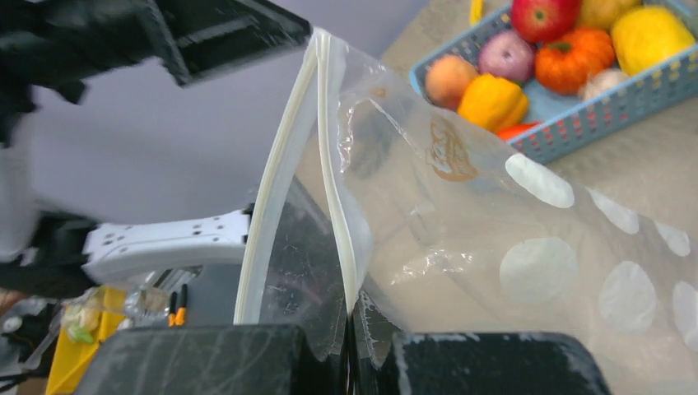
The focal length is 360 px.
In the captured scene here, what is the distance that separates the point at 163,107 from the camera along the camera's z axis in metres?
0.624

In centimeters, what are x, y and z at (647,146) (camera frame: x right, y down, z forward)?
(31.2, -5.9, 37.7)

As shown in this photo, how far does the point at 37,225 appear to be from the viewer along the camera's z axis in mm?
424

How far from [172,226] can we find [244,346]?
19.08 inches

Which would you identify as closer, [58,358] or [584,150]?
[584,150]

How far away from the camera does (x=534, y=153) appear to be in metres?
0.411

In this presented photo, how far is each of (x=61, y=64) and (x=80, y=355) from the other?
3.731 ft

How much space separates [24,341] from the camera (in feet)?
4.320

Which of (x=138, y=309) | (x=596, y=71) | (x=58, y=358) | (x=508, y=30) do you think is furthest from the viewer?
(x=58, y=358)

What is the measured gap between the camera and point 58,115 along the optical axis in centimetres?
55.7

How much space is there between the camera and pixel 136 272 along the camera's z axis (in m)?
0.451

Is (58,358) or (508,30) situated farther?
(58,358)

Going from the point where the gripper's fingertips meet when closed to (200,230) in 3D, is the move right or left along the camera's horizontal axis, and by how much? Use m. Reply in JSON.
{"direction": "left", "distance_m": 0.198}

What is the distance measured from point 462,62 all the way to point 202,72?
0.370 metres

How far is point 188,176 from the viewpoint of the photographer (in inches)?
28.20

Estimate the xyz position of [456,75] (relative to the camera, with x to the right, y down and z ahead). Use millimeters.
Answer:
(136, -171, 480)

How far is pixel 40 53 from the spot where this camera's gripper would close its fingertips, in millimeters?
279

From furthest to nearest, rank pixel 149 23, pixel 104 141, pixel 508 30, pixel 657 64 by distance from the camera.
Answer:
1. pixel 104 141
2. pixel 508 30
3. pixel 657 64
4. pixel 149 23

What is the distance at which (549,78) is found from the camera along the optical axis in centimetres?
43.1

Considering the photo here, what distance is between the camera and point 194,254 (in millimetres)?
456

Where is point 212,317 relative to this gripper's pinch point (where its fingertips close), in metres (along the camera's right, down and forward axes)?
(-0.275, 0.188, 0.546)

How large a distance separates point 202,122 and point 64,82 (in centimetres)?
40.9

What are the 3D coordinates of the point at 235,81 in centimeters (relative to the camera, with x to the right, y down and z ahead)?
(-22.1, -22.4, 65.8)

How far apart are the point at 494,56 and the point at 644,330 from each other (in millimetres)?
388

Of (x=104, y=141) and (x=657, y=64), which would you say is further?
(x=104, y=141)

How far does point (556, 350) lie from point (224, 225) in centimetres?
47.7

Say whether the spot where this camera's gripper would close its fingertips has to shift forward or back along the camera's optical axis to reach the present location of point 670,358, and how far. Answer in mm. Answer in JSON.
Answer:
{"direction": "forward", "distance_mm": 47}
